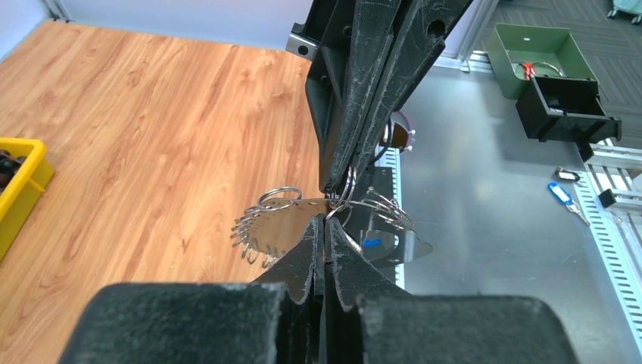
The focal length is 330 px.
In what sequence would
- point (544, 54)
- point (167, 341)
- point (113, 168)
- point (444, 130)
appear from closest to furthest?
point (167, 341)
point (113, 168)
point (444, 130)
point (544, 54)

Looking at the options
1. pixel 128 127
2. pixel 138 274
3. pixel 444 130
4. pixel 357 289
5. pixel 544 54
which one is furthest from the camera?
pixel 544 54

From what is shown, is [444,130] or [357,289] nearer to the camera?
[357,289]

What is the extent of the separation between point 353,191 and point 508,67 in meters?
0.754

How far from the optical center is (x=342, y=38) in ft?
0.538

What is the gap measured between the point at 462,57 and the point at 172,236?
757mm

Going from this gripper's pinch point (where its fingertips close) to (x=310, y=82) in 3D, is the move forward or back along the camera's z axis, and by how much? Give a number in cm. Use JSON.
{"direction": "forward", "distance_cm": 3.4}

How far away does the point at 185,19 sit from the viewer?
805 millimetres

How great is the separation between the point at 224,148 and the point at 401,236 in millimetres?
500

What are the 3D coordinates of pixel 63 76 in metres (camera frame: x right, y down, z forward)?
(-0.544, -0.224, 0.669)

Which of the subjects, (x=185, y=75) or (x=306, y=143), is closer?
(x=306, y=143)

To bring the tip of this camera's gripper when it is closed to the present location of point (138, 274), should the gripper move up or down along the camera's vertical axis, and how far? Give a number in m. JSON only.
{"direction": "down", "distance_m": 0.110}

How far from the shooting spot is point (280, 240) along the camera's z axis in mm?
168

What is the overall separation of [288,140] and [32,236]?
42.3 centimetres

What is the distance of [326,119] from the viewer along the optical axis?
0.172 m

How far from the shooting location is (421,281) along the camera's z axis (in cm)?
49.0

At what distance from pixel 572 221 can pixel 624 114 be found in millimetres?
2149

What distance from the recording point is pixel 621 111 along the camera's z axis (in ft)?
6.791

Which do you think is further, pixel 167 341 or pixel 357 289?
pixel 357 289

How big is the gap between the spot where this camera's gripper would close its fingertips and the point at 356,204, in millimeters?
18

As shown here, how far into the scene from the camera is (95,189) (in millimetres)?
531

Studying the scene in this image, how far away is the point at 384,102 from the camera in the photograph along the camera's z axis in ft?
0.451

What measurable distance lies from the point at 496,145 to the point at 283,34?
0.560 metres

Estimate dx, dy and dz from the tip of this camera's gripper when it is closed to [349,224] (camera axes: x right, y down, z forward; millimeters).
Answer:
(12, 1, 5)

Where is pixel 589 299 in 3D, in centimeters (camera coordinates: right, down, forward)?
(40.3, 17.6, 49.6)

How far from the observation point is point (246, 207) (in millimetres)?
538

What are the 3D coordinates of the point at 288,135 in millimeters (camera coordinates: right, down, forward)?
(-75, -96, 632)
